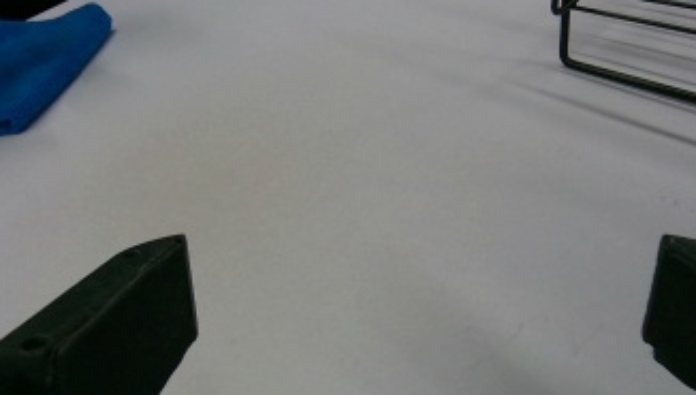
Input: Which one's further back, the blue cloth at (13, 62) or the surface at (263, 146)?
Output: The blue cloth at (13, 62)
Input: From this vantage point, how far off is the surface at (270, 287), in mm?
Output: 195 millimeters
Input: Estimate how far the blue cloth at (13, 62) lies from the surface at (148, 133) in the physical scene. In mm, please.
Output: 190 millimeters
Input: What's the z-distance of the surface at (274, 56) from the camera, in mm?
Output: 336 millimeters
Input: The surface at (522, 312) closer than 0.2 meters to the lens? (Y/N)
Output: Y
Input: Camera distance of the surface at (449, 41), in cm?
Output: 29.1 centimeters
